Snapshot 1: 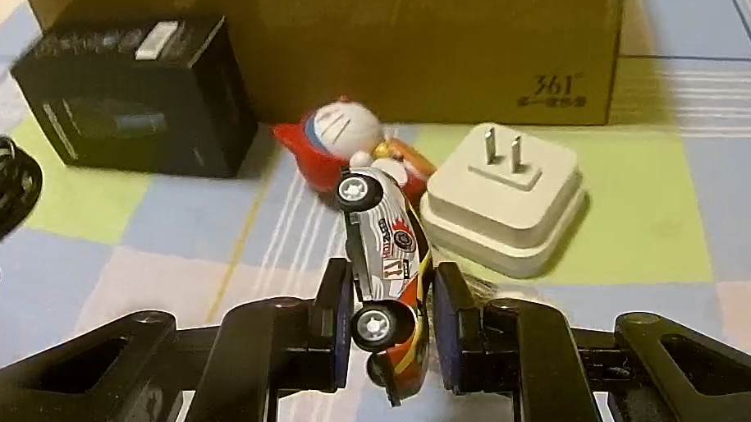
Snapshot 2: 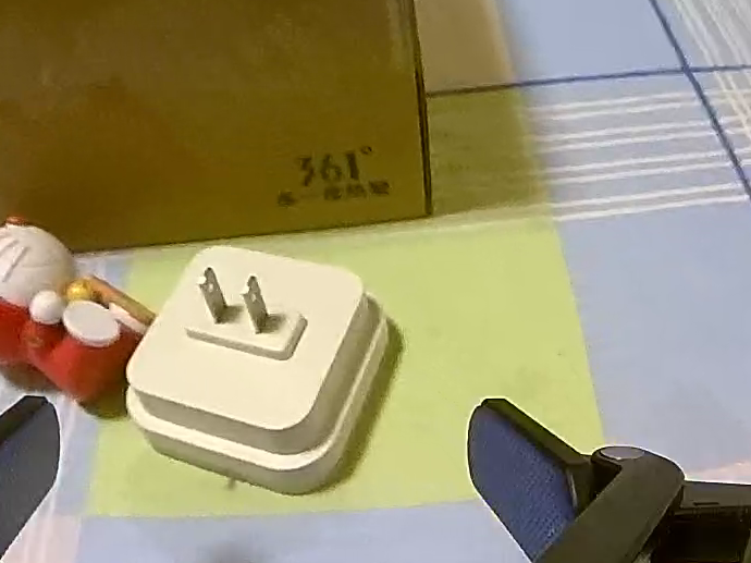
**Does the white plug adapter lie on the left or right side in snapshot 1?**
Right

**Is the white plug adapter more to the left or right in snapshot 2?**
Left

